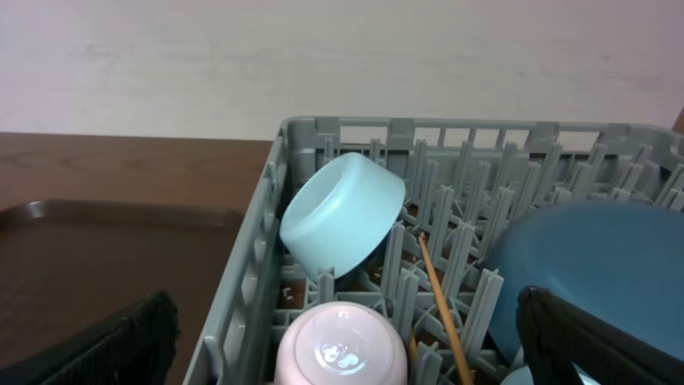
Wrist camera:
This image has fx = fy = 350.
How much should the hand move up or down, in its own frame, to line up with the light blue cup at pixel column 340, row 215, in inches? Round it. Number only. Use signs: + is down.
2
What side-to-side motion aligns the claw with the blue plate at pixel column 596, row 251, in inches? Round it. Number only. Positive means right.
7
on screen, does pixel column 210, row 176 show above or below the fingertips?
above
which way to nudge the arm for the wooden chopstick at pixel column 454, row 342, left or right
right
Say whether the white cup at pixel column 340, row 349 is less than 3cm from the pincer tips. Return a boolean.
false
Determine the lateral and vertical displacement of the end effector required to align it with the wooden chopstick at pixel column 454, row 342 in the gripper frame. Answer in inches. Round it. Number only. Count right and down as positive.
[3, 5]
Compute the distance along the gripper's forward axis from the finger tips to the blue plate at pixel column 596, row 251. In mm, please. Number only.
119
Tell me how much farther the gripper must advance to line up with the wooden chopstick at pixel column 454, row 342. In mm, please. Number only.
111
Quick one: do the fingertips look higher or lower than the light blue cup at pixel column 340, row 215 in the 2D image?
lower
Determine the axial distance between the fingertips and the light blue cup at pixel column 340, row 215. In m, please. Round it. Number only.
0.15
